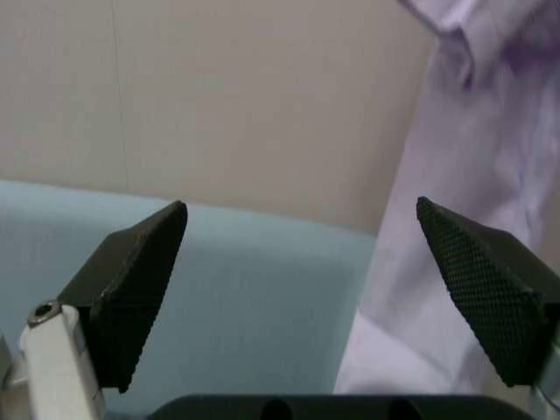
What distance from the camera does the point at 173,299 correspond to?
628 mm

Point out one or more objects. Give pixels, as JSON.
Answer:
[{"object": "shirt", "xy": [477, 171]}]

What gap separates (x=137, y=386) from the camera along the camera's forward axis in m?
0.69

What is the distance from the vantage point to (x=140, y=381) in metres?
0.69

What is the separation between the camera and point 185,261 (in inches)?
23.74
